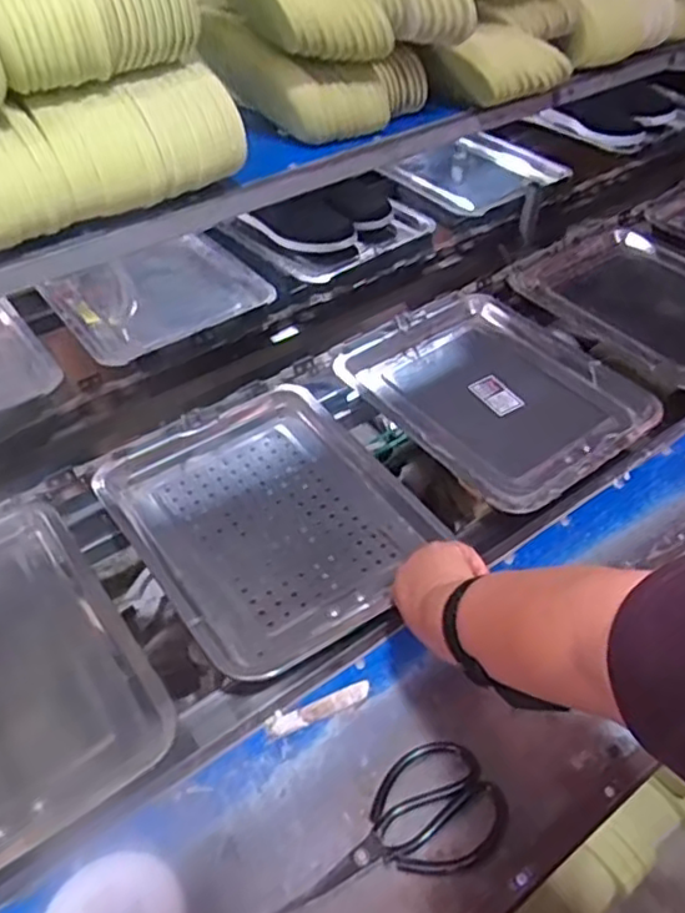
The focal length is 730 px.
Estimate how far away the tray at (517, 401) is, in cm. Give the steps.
Edge pixels: (332, 364), (661, 418)
True size ≈ 42.4 cm
Apparent size = √((661 - 332)² + (418 - 364)²) = 333 px
Distance from the camera = focal length × true size / apparent size = 730 × 42.4 / 333 = 92.9 cm
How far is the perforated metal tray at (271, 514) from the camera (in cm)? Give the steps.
Edge pixels: (193, 414), (343, 637)
True size ≈ 29.0 cm
Apparent size = √((343 - 193)² + (637 - 414)²) = 269 px
Distance from the camera = focal length × true size / apparent size = 730 × 29.0 / 269 = 78.7 cm
